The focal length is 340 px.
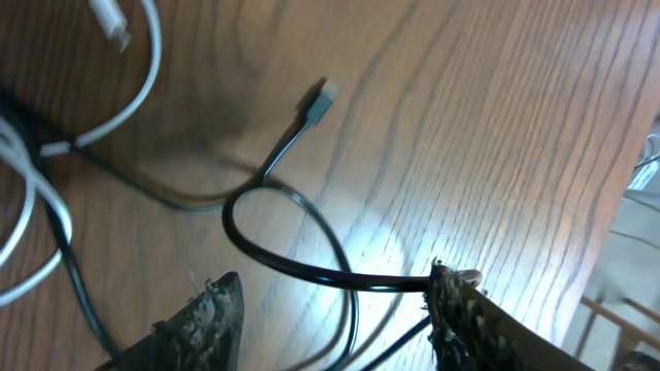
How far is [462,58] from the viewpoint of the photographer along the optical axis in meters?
0.193

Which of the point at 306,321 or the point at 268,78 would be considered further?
the point at 306,321

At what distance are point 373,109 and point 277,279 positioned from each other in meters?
0.107

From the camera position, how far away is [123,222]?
160 mm

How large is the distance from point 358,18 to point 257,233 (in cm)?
12.5

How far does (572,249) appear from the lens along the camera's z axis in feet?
0.769

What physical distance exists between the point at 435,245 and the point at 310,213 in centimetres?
8.2

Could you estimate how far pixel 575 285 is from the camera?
0.240m

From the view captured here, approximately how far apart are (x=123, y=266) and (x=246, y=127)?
9.2cm

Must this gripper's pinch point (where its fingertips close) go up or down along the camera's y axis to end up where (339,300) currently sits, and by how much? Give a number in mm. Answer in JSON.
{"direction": "down", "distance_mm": 33}

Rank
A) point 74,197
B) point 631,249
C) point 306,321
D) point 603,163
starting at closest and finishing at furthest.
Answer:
1. point 74,197
2. point 306,321
3. point 603,163
4. point 631,249

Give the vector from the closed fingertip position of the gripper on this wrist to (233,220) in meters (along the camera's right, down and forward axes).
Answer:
(-0.048, -0.016, 0.079)

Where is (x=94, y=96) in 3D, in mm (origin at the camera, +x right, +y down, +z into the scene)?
(-105, -40, 150)

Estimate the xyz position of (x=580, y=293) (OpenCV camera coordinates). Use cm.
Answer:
(18.5, 8.0, 24.2)

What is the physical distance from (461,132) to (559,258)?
0.399 ft

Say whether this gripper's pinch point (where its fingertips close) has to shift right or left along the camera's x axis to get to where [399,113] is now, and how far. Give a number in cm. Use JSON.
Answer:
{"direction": "right", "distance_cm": 4.1}

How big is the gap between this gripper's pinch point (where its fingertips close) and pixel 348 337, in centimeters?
12.0

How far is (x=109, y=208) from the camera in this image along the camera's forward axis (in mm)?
158

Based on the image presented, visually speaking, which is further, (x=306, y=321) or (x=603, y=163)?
(x=603, y=163)

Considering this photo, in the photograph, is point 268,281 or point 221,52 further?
point 268,281

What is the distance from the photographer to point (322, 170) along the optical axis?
7.15 inches

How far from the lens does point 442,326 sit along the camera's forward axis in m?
0.084

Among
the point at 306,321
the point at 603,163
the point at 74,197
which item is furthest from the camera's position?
the point at 603,163

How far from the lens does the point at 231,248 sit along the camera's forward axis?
6.90 inches

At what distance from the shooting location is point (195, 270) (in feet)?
0.565

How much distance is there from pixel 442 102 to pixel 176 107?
14.4cm

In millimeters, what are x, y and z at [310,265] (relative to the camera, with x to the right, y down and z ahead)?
(-9, 45, 187)
